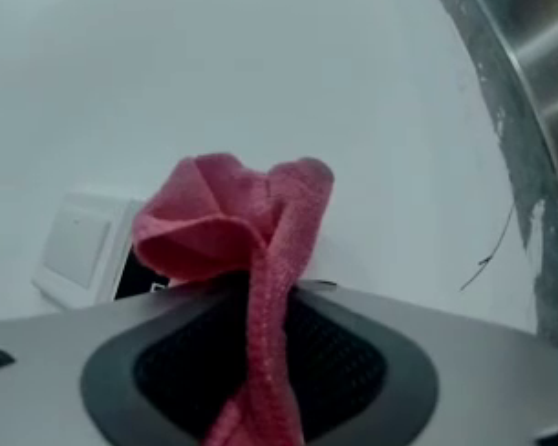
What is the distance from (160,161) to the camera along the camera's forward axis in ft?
0.539

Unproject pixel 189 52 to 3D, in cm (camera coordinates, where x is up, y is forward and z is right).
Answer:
(14.3, 19.5, -7.8)

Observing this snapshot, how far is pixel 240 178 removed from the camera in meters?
0.100

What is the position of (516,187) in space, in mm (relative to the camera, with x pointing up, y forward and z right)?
(7, 89, 92)

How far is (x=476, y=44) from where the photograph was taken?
99 millimetres

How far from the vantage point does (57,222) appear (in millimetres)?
170

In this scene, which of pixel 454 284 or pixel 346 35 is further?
pixel 346 35

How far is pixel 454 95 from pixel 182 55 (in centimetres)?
21.1

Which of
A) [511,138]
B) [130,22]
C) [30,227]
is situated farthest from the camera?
[130,22]

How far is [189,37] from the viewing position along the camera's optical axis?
0.668 feet

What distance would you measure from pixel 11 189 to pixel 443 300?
0.376 metres

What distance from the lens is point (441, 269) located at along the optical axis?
4.00 inches

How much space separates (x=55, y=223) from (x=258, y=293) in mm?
169

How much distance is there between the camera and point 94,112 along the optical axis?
0.701 feet

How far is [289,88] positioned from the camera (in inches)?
5.86

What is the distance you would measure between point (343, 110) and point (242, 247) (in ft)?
0.290

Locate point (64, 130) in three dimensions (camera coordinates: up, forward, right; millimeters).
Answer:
(80, 223, -220)

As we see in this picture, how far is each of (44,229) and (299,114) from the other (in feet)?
0.707

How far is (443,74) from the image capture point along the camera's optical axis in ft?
0.389

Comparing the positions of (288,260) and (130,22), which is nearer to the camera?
(288,260)

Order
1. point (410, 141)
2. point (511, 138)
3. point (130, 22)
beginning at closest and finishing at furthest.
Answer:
point (511, 138), point (410, 141), point (130, 22)

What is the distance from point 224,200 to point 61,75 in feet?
1.295
